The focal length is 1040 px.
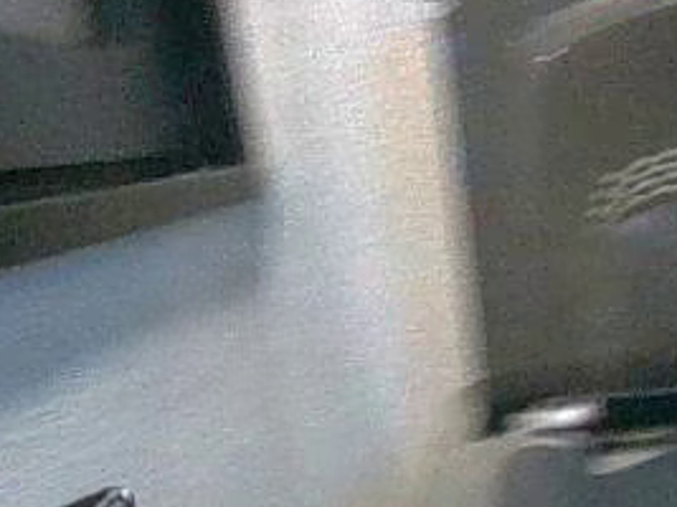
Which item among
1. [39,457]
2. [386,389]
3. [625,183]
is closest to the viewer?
[39,457]

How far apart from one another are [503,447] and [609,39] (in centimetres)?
23.4

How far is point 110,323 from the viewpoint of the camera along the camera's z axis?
1.780 feet

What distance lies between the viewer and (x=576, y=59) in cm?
60.5

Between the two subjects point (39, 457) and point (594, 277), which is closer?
point (39, 457)

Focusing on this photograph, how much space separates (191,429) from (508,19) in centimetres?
29.7

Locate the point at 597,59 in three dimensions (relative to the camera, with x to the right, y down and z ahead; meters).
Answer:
(0.144, -0.106, 0.602)

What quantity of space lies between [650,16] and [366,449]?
394 mm

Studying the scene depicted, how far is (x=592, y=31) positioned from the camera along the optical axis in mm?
600

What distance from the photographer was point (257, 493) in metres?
0.67

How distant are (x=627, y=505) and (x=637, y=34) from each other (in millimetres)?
261

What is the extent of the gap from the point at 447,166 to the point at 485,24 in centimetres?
8.2

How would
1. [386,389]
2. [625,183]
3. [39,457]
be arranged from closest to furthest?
[39,457] → [625,183] → [386,389]

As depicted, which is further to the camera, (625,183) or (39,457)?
(625,183)

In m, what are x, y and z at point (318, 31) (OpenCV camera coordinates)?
(-0.017, -0.175, 0.864)

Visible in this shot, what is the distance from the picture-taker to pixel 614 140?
0.61 metres

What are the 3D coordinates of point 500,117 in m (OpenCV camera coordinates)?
(0.094, -0.077, 0.624)

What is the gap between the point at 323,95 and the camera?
877mm

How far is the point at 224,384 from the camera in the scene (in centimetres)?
65.7

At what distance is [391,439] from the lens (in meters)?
0.86

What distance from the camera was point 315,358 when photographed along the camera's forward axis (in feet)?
2.56

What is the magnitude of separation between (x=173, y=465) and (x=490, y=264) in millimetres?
222
